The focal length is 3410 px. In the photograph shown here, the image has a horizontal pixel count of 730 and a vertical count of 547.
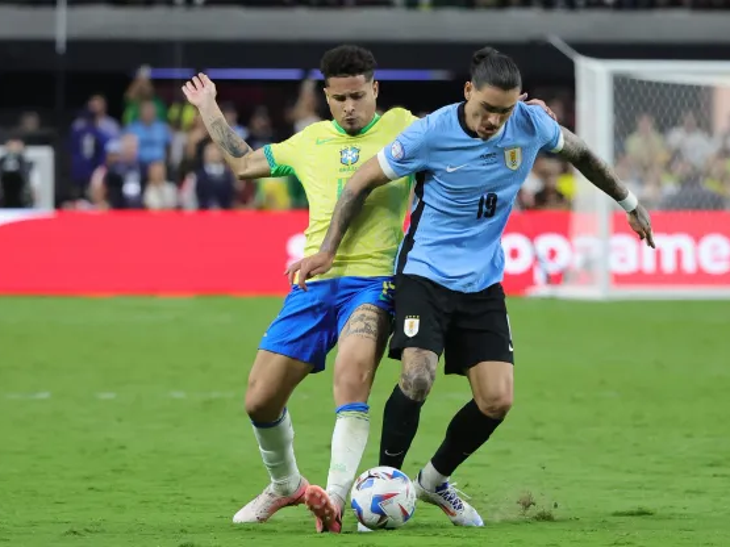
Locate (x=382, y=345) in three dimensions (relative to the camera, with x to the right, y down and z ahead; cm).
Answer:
(7, 31, 1484)

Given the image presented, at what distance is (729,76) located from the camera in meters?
48.6

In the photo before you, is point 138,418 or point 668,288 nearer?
point 138,418

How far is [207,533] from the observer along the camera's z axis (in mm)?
14119

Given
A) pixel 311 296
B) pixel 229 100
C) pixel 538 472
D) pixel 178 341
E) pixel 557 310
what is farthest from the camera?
pixel 229 100

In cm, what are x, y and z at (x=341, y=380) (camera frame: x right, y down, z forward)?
(-10, 46, 1453)

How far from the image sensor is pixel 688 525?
14.9 m

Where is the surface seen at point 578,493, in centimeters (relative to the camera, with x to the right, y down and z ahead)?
(109, 112, 1737)

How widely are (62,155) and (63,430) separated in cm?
2931

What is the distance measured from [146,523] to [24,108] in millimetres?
44449

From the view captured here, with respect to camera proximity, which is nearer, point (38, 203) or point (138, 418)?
point (138, 418)

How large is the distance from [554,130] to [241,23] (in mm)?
45908

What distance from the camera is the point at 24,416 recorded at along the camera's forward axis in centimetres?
2401

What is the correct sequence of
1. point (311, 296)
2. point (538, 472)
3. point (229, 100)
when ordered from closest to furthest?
point (311, 296)
point (538, 472)
point (229, 100)

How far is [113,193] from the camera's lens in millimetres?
48292

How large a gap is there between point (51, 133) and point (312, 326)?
37234mm

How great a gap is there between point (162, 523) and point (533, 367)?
51.7 ft

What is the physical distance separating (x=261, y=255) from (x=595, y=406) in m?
19.3

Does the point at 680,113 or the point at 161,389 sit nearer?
the point at 161,389

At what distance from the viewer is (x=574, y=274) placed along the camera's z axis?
44.9 metres

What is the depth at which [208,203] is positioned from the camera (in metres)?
47.0

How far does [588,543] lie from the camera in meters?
13.4

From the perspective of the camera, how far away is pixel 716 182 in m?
47.0
